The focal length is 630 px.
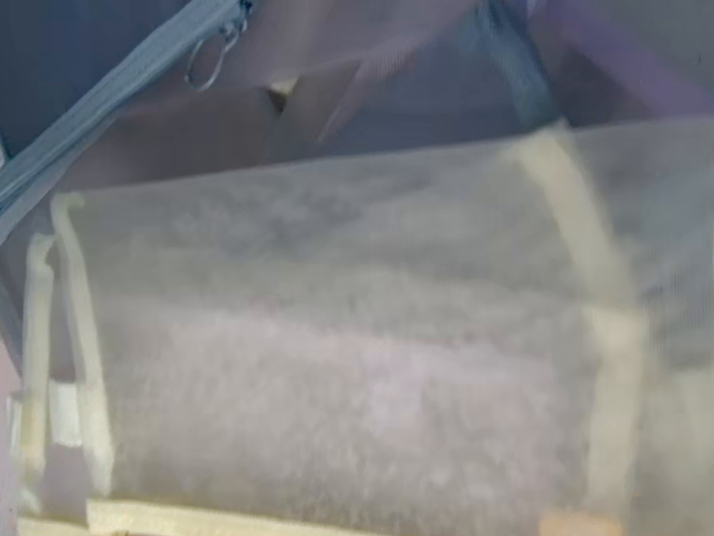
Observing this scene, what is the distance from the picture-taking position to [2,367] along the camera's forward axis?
38.1 centimetres

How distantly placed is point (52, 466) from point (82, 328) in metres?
0.060

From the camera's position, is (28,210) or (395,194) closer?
(395,194)

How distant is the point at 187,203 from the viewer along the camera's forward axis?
203mm

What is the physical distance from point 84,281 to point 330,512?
0.375 ft

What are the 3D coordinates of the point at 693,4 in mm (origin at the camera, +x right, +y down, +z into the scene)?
(95, -69, 176)

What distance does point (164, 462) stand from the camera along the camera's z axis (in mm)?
210

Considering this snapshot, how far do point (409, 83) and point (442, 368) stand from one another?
3.00 inches

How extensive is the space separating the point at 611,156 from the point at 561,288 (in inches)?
1.22

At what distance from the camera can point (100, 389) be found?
0.224m

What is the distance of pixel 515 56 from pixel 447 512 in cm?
11.1

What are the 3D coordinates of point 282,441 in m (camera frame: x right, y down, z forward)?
(-0.021, 0.048, 0.188)

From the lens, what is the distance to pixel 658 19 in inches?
7.10

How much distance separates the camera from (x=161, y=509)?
0.208 meters

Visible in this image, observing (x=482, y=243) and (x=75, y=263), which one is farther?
(x=75, y=263)

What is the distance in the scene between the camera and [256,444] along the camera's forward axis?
0.193 m

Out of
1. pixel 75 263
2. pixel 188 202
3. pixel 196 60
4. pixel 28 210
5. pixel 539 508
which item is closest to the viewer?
pixel 539 508

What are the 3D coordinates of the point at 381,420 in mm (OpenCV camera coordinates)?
(7, 39, 173)

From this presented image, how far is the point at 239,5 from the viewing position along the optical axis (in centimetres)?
22.0

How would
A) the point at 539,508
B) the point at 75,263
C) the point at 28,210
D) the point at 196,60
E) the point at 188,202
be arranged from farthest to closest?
the point at 28,210 → the point at 196,60 → the point at 75,263 → the point at 188,202 → the point at 539,508

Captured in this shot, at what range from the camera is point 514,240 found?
15.7 cm

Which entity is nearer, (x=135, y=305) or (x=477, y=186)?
(x=477, y=186)

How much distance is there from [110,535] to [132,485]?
0.102ft
